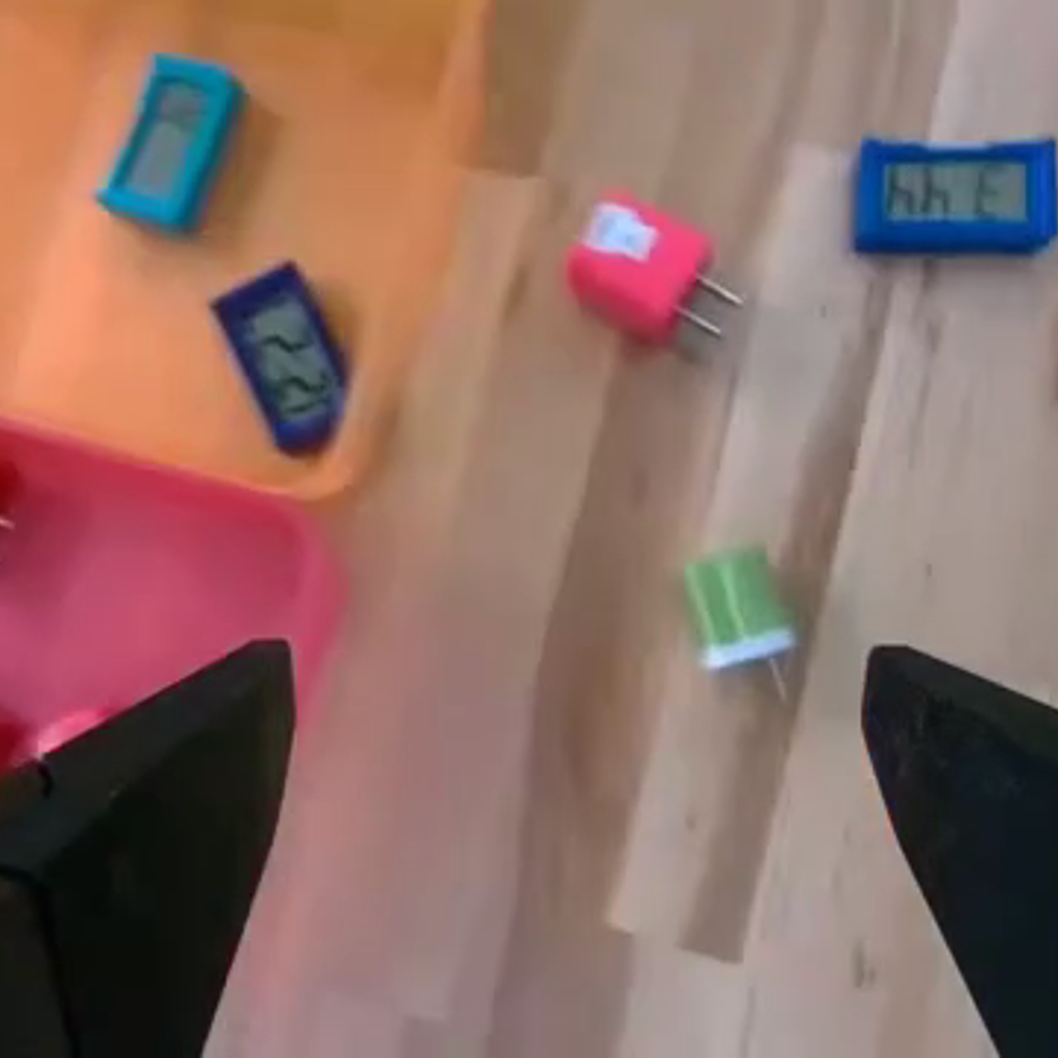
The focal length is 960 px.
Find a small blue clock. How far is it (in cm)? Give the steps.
Pixel: (950, 201)
Endpoints: (856, 196), (1056, 196)
Span in pixels = 1056 − 856 = 200 px
Real span ≈ 6.3 cm
Depth = focal length × real span ÷ span in pixels = 960 × 6.3 ÷ 200 = 30.2 cm
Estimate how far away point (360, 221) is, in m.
0.355
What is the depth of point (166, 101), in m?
0.355
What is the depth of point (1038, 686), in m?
0.307
